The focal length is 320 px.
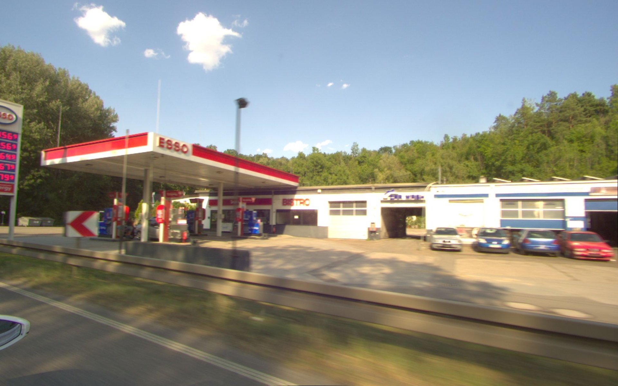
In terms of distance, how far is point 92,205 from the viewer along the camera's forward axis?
3127 inches

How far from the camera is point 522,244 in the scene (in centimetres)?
1754

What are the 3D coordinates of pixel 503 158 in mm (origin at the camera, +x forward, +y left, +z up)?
(66724, -41024, 8137)

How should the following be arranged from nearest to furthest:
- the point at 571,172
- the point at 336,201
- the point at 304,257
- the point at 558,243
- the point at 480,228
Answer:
the point at 304,257 < the point at 558,243 < the point at 480,228 < the point at 336,201 < the point at 571,172

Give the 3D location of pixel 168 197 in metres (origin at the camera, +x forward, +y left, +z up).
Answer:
(19.41, 8.68, 0.11)

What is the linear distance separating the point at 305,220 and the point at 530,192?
1712 cm

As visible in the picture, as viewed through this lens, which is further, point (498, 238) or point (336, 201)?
point (336, 201)

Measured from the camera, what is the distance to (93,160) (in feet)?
62.2

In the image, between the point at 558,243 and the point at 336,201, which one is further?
the point at 336,201

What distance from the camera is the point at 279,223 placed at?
1211 inches

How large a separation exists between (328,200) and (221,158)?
36.0ft

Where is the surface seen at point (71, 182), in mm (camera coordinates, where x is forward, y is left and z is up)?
(63829, 48023, 3159)

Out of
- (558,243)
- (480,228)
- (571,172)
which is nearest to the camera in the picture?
(558,243)

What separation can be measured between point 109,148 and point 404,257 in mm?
16612

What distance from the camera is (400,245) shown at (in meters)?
22.4

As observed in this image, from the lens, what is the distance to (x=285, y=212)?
1160 inches

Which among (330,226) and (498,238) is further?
(330,226)

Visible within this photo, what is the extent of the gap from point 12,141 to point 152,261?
39.9 feet

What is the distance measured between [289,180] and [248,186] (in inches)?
192

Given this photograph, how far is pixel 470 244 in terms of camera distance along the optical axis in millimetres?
22636

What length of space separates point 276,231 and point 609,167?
62515 mm

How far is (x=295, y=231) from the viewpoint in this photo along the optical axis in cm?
2890

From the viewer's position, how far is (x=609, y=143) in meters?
61.9
